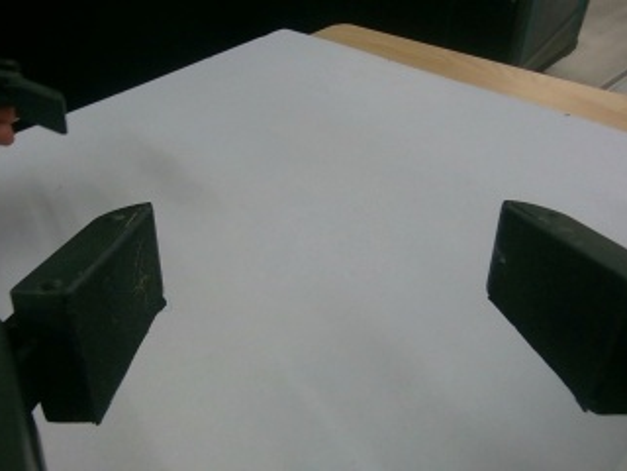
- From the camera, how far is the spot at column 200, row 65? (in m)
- around 0.558 m
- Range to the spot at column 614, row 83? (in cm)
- around 174.6 cm
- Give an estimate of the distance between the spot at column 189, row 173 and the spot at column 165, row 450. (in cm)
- around 23.6 cm
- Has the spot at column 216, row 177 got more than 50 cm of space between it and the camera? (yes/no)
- no
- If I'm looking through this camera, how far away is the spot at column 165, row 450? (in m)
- around 0.197 m
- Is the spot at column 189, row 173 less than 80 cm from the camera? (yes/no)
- yes
